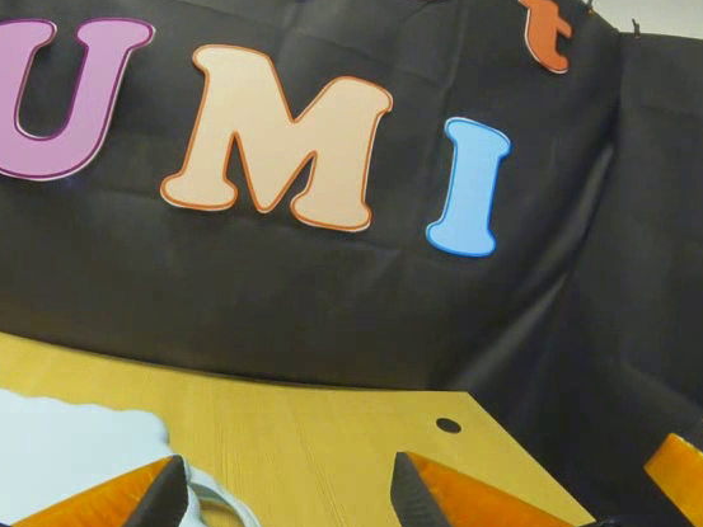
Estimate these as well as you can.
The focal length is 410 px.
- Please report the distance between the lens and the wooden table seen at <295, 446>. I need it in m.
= 0.520
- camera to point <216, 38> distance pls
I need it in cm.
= 52.1
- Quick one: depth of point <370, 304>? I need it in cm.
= 70.6
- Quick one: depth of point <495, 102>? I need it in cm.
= 68.2
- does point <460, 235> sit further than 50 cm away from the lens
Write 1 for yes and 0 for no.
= 1
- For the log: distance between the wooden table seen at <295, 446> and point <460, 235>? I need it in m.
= 0.486
